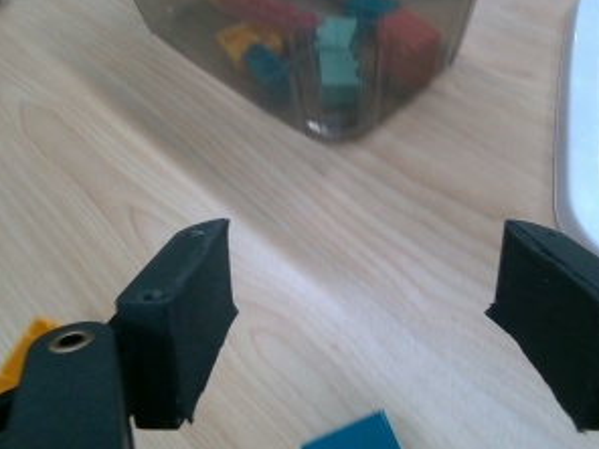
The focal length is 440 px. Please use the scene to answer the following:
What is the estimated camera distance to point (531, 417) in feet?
0.525

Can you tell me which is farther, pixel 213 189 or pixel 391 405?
pixel 213 189

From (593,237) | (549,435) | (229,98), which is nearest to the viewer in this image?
(549,435)

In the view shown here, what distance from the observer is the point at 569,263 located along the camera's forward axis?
7.5 centimetres

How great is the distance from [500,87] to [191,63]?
0.200m

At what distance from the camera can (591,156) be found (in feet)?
0.684

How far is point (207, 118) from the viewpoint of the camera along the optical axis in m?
0.268

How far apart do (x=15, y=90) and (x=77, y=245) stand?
0.483 feet

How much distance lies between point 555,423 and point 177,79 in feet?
0.907

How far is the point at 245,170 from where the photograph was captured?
242 millimetres

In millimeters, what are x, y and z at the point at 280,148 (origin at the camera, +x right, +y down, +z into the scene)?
(-10, -43, 248)

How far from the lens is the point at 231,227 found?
0.223 meters

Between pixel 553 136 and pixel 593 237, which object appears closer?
pixel 593 237

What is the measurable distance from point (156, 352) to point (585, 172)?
0.214 metres

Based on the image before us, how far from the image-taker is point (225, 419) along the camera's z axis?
0.569 ft

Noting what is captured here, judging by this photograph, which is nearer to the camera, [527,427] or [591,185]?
[527,427]

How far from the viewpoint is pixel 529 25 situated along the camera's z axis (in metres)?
0.287

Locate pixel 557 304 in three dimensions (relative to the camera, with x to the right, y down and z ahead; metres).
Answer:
(0.047, 0.014, 0.076)

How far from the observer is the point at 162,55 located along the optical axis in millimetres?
306

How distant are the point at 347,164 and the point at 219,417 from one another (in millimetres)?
137

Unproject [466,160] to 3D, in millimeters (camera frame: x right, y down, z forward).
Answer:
(89, -34, 229)

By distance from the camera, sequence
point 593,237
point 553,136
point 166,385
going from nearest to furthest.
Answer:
point 166,385
point 593,237
point 553,136

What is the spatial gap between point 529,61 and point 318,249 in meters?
0.187
